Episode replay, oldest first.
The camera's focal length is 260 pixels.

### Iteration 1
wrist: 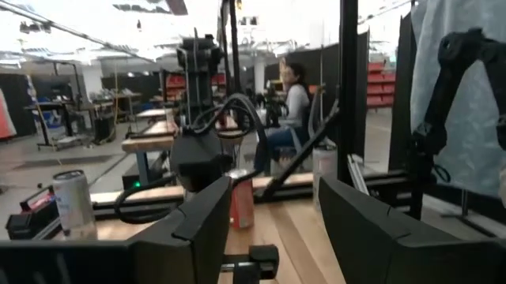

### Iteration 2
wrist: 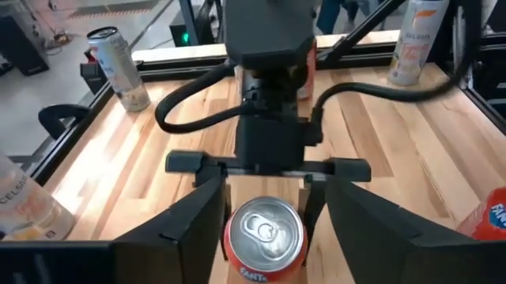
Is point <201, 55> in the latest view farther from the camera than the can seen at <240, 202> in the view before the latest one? yep
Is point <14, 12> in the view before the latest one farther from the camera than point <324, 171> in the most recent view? yep
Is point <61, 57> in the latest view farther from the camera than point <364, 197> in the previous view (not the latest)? yep
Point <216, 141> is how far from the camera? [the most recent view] 44 cm
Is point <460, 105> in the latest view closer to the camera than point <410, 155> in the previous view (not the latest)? yep
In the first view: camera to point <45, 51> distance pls 467 cm
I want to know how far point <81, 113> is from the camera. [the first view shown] 516 cm
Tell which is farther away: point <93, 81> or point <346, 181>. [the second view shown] point <93, 81>
